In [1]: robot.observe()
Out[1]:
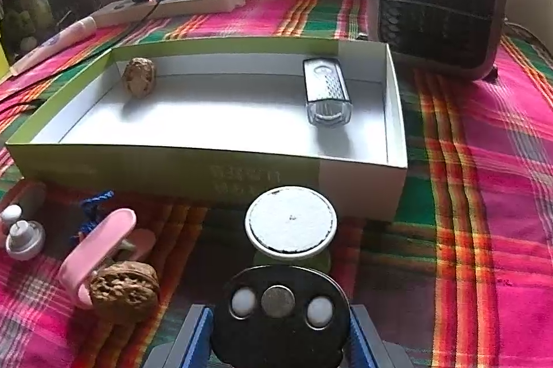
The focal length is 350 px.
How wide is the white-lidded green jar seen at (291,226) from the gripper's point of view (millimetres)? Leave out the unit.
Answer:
34
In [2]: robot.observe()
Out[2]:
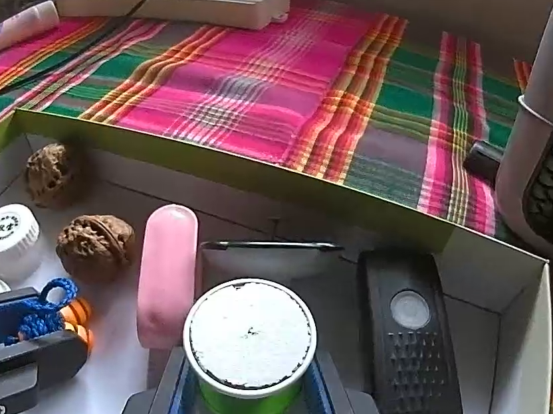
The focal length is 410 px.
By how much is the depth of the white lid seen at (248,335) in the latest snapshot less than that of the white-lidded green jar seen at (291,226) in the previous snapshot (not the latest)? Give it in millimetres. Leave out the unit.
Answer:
27
